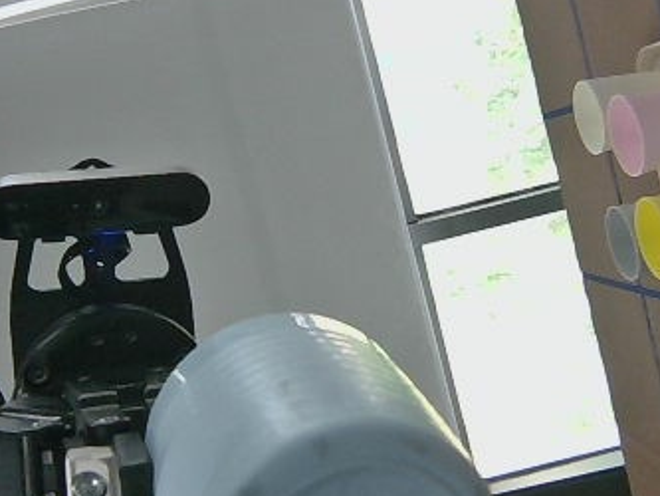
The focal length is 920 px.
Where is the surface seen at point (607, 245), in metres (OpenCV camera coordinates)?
(0.373, -0.005, 1.244)

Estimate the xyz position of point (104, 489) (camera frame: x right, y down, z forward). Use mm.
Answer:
(-57, 61, 235)

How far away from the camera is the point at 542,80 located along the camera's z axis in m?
1.34

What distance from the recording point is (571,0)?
111.9 cm

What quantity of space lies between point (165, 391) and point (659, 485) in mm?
1211

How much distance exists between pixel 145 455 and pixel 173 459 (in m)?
0.03

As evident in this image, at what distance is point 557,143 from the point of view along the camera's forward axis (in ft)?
4.40

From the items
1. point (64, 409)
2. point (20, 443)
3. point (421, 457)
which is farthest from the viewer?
point (64, 409)

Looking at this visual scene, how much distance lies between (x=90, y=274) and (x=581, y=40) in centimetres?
89.3

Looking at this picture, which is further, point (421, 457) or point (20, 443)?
point (20, 443)

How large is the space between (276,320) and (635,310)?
1066 millimetres

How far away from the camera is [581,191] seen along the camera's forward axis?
128.8 centimetres

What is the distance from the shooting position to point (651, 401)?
123.8cm

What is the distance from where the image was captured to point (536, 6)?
1.27 metres

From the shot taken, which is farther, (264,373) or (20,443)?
(20,443)

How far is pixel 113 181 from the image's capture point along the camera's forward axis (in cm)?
35.5

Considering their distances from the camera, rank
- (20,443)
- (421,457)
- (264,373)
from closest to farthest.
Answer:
(421,457), (264,373), (20,443)

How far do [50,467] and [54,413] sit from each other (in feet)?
0.10

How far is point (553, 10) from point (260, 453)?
1.13 m

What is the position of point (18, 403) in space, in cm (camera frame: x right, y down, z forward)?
(-10.3, 5.2, 30.5)

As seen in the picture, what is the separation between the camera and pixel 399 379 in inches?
7.78

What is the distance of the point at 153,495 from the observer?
21.8 cm
